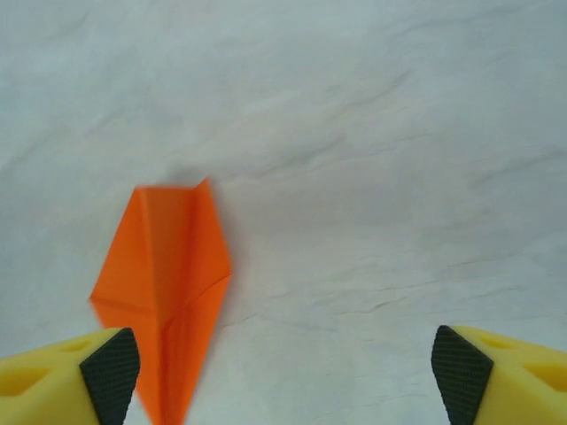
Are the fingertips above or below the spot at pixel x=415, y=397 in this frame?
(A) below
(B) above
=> B
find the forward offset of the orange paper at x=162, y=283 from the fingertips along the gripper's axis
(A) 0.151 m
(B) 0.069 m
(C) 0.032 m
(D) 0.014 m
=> A
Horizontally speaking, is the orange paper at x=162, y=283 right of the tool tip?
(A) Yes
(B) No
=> B
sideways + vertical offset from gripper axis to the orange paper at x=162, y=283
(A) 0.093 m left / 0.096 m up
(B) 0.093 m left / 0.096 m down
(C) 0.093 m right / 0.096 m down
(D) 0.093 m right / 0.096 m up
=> B
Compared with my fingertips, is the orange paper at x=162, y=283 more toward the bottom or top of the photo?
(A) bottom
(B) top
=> B
